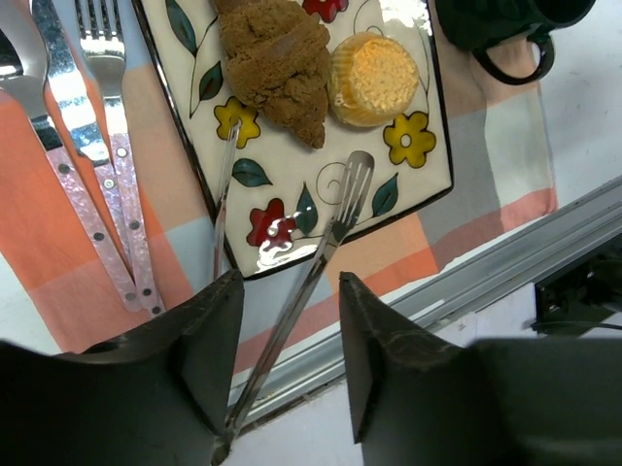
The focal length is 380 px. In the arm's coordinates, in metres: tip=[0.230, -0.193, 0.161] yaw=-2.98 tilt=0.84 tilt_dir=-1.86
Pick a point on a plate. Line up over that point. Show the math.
Plate: pixel (282, 184)
Spot straight below the gripper: (216, 236)
Gap right in the picture ≈ 0.051 m
Gap up in the picture ≈ 0.035 m
Picture right, in the arm's axes = (cos(yaw), sin(yaw)) = (cos(-2.98), sin(-2.98)) = (-0.987, -0.161)
Picture up, in the arm's axes = (-sin(yaw), cos(yaw)) = (0.161, -0.987)
Move = gap right × picture right + gap up × picture up = 0.051 × (-0.987, -0.161) + 0.035 × (0.161, -0.987) = (-0.045, -0.043) m
New position = tip + move = (0.230, -0.193) + (-0.045, -0.043) = (0.185, -0.236) m
Distance to move = √((-0.045)² + (-0.043)²) = 0.062 m
Lined up to begin with (within 0.02 m)? 0.062 ≥ 0.02, so no
